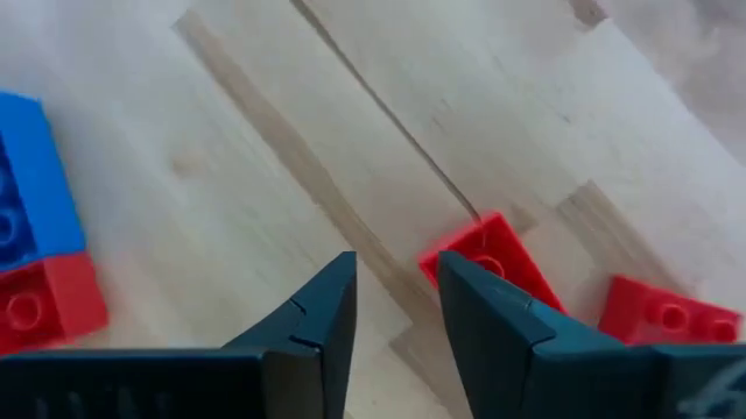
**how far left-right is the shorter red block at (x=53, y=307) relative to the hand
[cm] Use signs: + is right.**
-12.8

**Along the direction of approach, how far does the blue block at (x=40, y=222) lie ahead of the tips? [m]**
0.030

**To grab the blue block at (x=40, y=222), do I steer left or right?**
left

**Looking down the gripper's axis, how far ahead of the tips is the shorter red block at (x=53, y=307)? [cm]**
2.1

